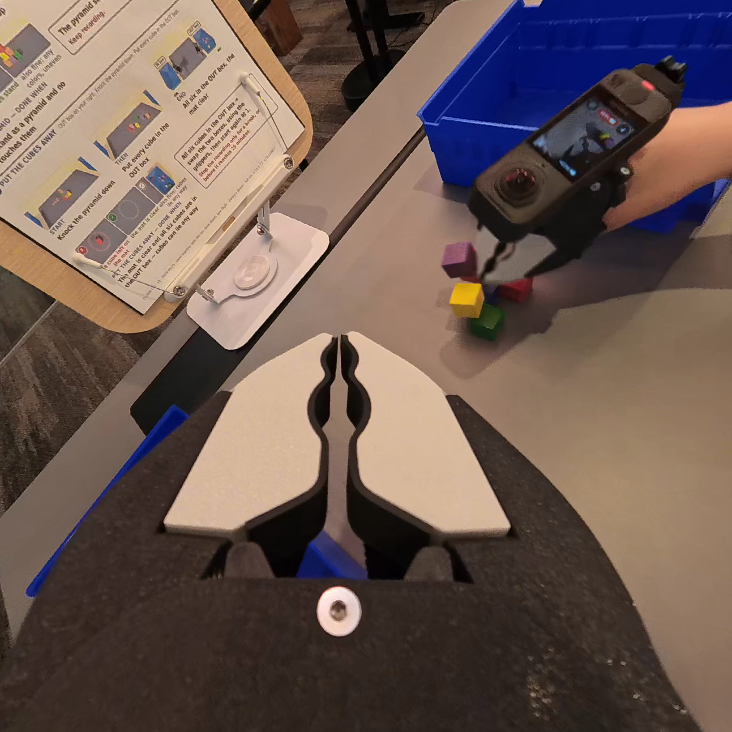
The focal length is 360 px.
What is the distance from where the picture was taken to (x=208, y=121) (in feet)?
1.171

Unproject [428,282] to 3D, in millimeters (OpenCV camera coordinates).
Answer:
(75, -102, 442)

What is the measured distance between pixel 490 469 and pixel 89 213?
410 millimetres

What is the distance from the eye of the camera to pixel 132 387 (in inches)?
21.22

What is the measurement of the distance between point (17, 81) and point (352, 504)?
0.430 m

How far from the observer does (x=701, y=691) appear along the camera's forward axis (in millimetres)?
246

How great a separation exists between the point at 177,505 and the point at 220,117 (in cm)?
42.9

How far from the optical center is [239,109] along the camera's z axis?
0.371 metres

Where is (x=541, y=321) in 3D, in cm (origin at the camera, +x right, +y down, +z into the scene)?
(17.7, -4.6, 37.8)

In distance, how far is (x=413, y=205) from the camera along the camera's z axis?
0.503 m

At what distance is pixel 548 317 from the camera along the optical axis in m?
0.377

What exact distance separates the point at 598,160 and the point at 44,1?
43.3 cm

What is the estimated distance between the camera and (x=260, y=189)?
0.392 meters

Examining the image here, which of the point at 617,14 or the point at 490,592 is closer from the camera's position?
the point at 490,592

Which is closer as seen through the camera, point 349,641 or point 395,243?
point 349,641

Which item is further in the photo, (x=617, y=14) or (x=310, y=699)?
(x=617, y=14)

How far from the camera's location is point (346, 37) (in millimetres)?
2313

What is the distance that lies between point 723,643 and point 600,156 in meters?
0.314

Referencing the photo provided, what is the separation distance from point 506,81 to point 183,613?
26.02 inches

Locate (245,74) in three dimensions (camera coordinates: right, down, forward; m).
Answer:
(-0.127, -0.305, 0.362)

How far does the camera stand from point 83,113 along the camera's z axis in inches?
11.76
